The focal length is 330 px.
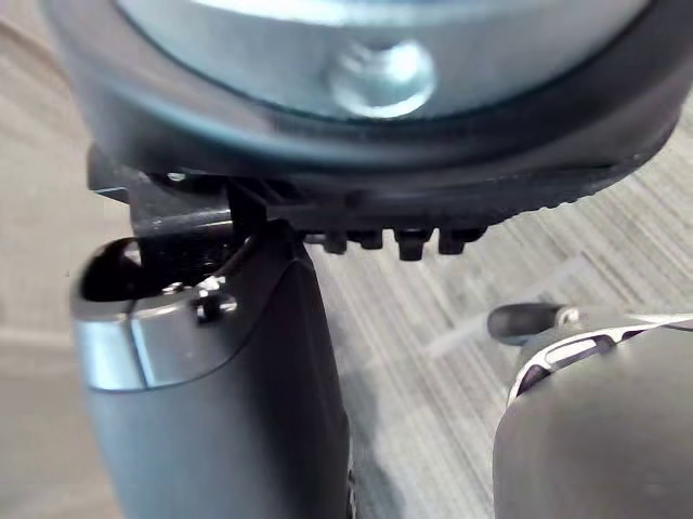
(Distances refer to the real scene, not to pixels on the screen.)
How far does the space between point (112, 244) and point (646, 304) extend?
70.8 cm

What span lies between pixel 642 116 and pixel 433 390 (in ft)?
1.986

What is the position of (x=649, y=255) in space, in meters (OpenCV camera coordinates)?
(0.490, -0.013, 0.539)

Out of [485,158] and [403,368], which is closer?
[485,158]

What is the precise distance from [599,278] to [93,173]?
2.218ft

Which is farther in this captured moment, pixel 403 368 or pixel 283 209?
pixel 403 368

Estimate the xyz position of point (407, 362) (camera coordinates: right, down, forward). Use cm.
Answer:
(10.2, 18.6, 61.2)

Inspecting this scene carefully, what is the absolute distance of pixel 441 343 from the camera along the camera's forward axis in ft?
1.975

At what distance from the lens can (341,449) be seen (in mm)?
80

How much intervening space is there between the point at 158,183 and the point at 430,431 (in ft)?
2.099

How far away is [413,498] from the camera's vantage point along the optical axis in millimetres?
580

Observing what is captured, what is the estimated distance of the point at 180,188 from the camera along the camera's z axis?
0.058m

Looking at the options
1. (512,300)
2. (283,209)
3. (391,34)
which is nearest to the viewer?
(391,34)

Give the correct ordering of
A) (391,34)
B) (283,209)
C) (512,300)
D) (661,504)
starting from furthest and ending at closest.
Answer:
1. (512,300)
2. (661,504)
3. (283,209)
4. (391,34)

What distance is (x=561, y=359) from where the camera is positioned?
0.179 meters

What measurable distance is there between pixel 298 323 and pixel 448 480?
2.126ft

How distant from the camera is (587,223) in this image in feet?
1.861

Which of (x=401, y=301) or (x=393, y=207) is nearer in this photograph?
(x=393, y=207)

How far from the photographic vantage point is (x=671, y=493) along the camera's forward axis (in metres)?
0.112

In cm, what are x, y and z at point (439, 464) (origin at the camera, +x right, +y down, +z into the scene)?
(15.1, 35.4, 57.7)

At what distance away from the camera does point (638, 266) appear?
1.774ft

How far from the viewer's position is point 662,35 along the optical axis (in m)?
0.046
